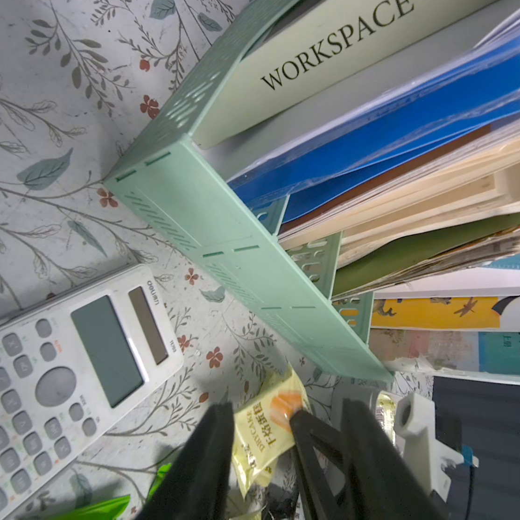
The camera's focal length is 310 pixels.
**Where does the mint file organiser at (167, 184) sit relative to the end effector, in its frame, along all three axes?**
left: 0.070 meters; up: 0.030 meters; forward: 0.121 meters

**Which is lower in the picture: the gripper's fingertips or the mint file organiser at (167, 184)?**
the gripper's fingertips

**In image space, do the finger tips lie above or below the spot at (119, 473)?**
above

